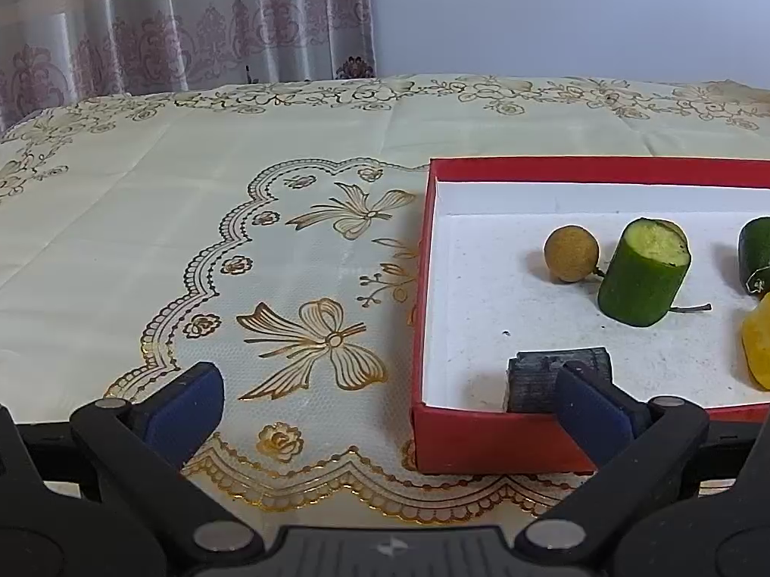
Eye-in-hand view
**Question:** How much is the width of the yellow fruit at pixel column 569, row 251?
**Answer:** The breadth of the yellow fruit at pixel column 569, row 251 is about 26 mm.

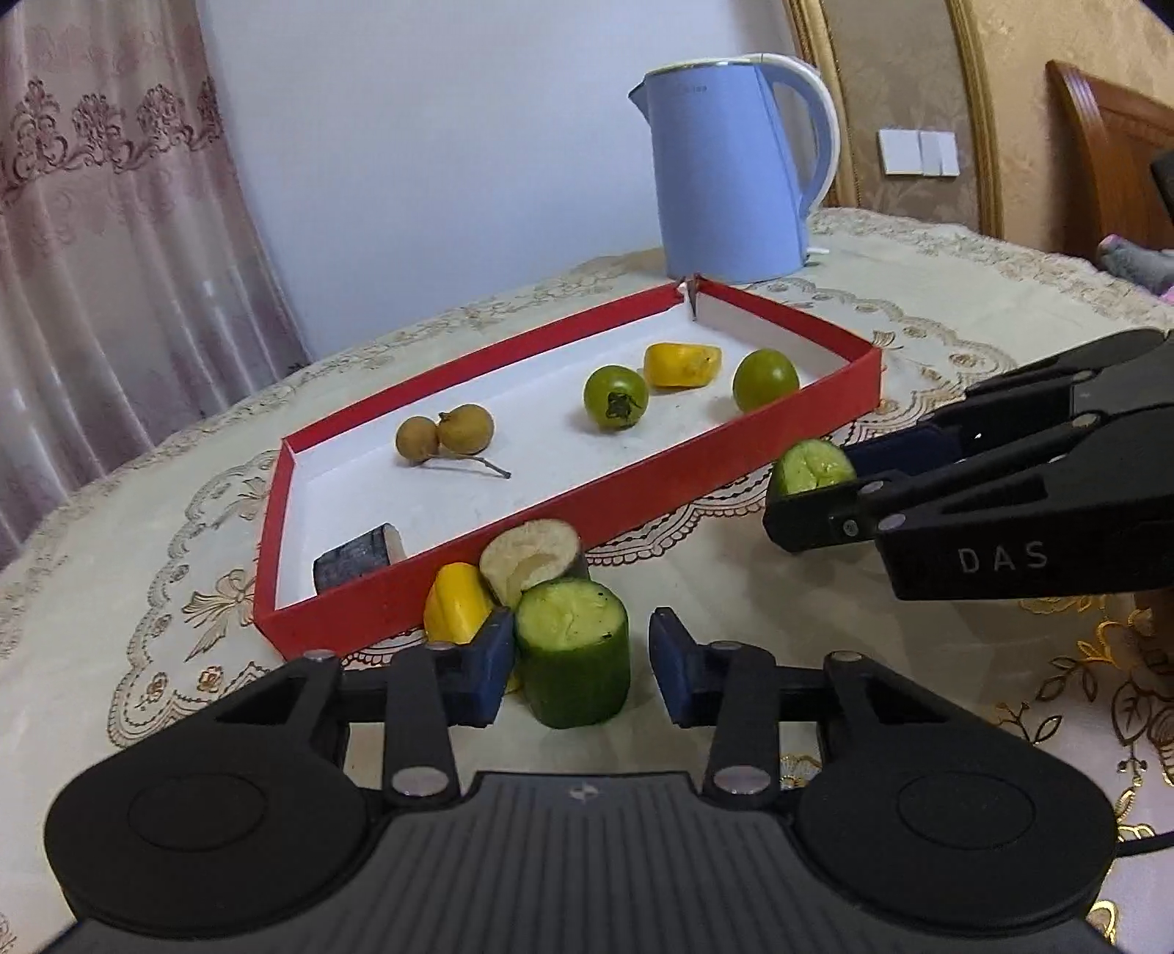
**Question:** How much is the width of the green tomato at pixel column 613, row 392?
**Answer:** The breadth of the green tomato at pixel column 613, row 392 is about 33 mm.

